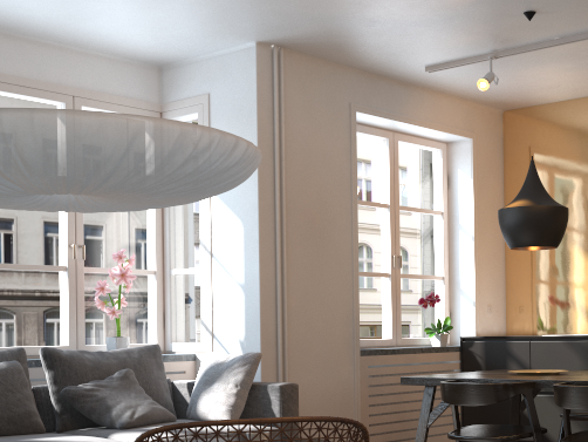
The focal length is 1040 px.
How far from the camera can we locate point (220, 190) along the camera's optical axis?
13.4ft

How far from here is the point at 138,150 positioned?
11.4 feet

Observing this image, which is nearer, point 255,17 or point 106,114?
point 106,114

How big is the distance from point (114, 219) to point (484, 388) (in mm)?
51419

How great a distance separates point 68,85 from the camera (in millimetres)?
6894

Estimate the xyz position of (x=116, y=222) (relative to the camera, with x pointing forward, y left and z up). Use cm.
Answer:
(5550, 917, -13)

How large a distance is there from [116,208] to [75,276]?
2697 millimetres

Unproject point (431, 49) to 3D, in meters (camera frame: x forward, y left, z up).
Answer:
(6.91, -0.91, 1.12)

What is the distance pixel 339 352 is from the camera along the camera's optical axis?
23.2ft

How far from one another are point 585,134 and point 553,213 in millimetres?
2654

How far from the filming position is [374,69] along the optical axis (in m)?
7.45

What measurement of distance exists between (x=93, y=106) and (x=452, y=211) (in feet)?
10.1

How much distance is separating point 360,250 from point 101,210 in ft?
159

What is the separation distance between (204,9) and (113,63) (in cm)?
123

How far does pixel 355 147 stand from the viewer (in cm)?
736

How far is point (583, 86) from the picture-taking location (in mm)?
7880

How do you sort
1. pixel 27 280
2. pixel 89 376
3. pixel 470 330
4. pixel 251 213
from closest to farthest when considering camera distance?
1. pixel 89 376
2. pixel 251 213
3. pixel 470 330
4. pixel 27 280

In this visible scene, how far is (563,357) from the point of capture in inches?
292

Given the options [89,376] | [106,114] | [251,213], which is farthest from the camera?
[251,213]

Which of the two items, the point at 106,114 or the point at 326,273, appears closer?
the point at 106,114

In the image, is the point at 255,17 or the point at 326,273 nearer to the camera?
the point at 255,17

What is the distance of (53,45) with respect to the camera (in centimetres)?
684

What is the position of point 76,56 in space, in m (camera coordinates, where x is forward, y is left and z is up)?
(6.96, 1.38, 1.04)
